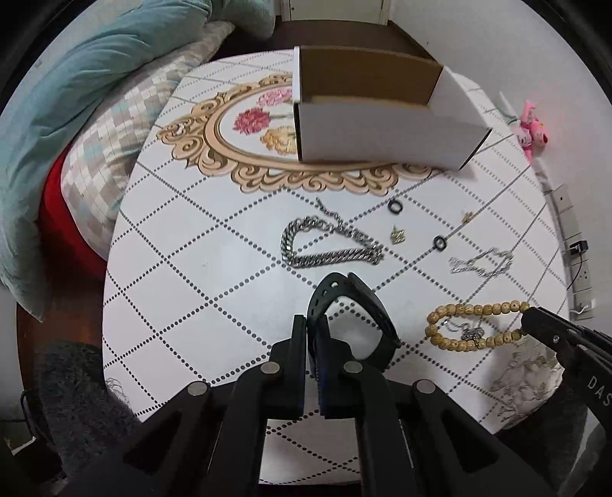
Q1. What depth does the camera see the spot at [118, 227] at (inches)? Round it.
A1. 8 inches.

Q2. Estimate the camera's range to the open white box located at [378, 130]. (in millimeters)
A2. Close to 167 millimeters.

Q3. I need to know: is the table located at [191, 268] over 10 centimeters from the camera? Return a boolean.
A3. True

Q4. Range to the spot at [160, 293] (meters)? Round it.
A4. The depth is 0.18 meters.

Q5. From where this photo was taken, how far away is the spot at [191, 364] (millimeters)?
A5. That's 161 millimeters.

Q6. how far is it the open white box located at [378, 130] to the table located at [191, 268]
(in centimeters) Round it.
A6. About 20 centimeters.

